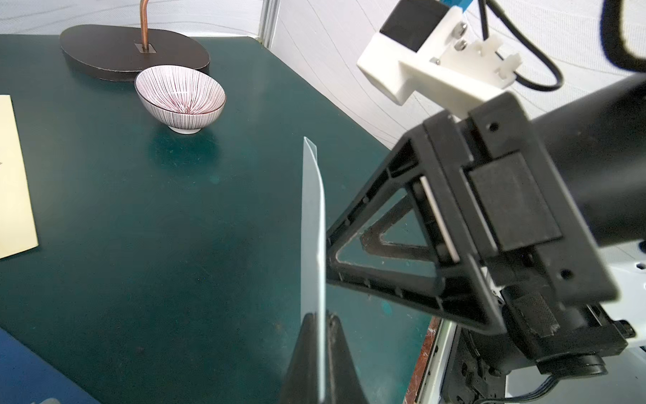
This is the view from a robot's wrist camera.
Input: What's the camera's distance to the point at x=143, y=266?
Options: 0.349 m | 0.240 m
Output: 0.240 m
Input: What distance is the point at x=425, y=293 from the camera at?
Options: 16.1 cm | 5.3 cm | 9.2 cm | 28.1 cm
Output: 9.2 cm
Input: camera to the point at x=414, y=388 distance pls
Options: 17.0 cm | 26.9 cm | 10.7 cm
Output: 26.9 cm
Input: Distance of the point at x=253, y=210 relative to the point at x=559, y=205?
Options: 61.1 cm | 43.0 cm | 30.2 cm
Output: 30.2 cm
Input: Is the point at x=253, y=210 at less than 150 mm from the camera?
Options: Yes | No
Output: No
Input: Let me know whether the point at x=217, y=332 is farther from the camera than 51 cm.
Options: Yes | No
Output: No
